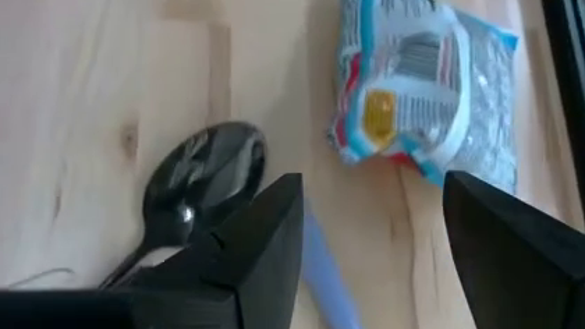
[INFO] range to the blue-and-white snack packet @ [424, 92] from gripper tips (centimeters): 11.2
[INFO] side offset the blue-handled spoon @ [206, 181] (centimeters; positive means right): -7.4
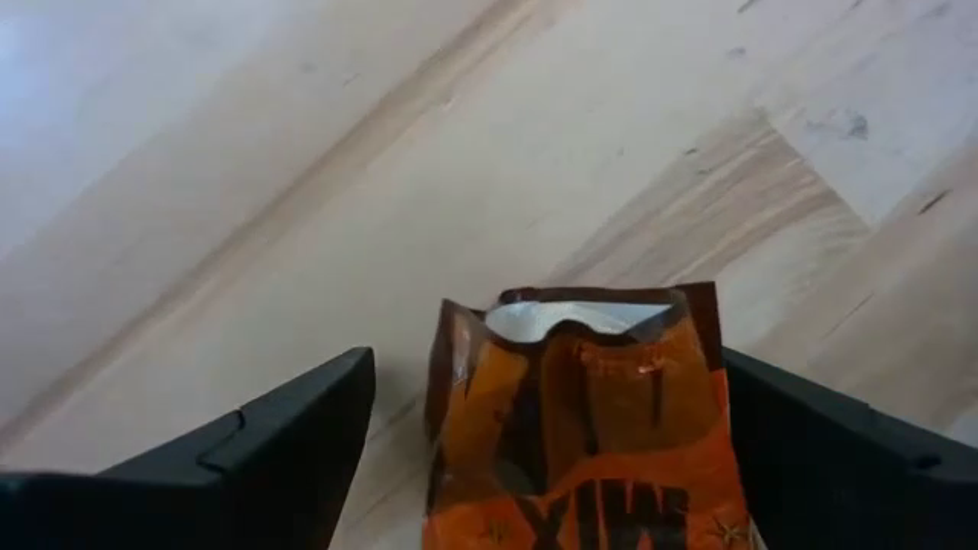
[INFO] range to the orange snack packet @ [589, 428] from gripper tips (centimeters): 3.3
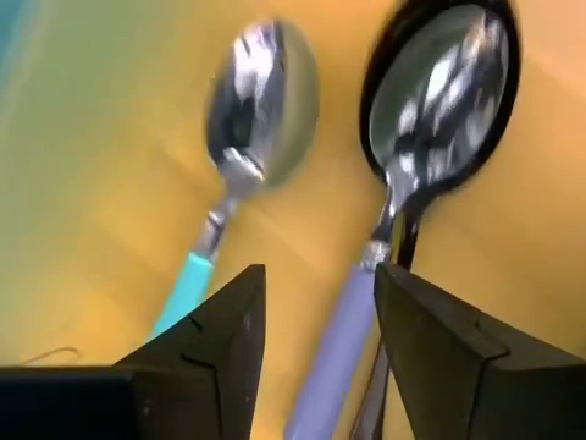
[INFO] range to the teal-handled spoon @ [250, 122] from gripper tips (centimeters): 5.7
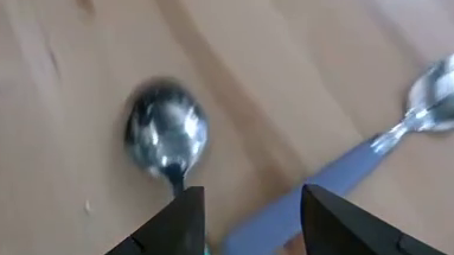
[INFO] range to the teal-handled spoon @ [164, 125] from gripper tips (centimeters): 9.4
